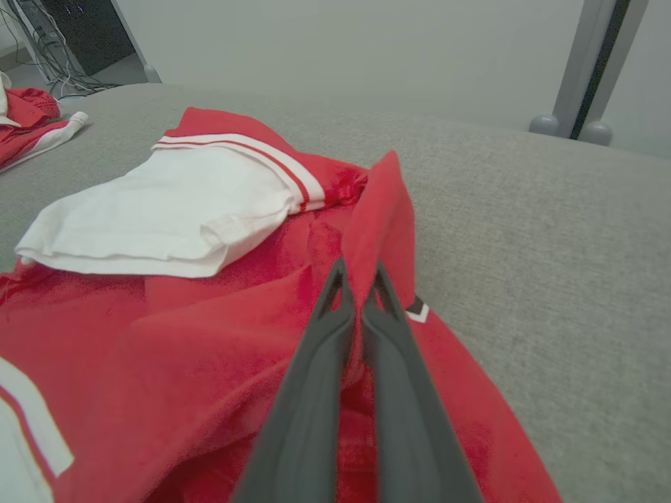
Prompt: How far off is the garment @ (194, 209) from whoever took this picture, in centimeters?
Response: 17.6

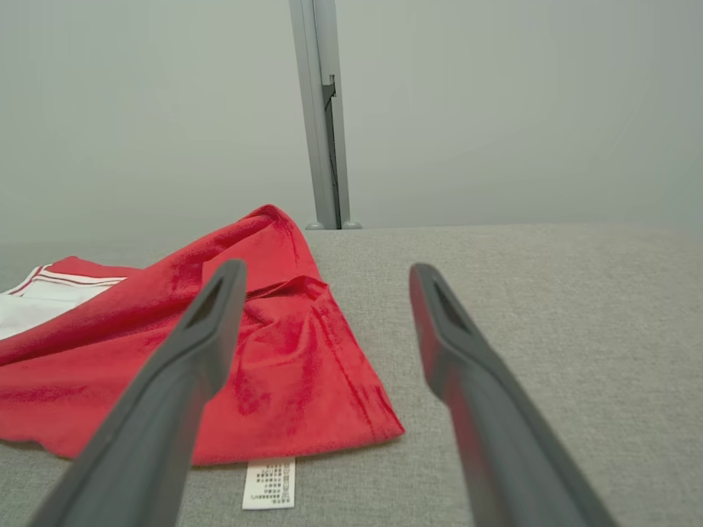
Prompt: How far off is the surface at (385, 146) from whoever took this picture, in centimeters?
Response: 69.7

